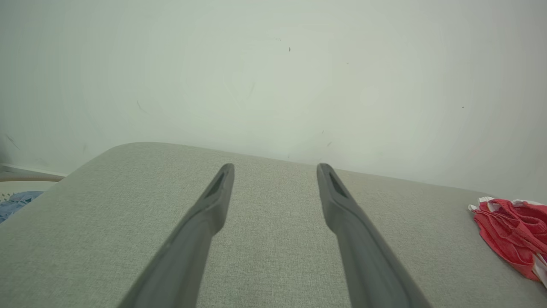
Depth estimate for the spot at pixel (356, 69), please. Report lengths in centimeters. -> Somewhere near 55.2 centimeters.
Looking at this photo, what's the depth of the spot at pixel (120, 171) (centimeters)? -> It's about 34.9 centimeters away.
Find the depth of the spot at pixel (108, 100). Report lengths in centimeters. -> 55.4 centimeters from the camera.
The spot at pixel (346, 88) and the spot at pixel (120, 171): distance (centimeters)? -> Just about 55.3 centimeters.
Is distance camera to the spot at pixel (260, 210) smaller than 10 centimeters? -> no
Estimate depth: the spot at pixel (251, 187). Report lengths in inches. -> It's roughly 14.0 inches from the lens.
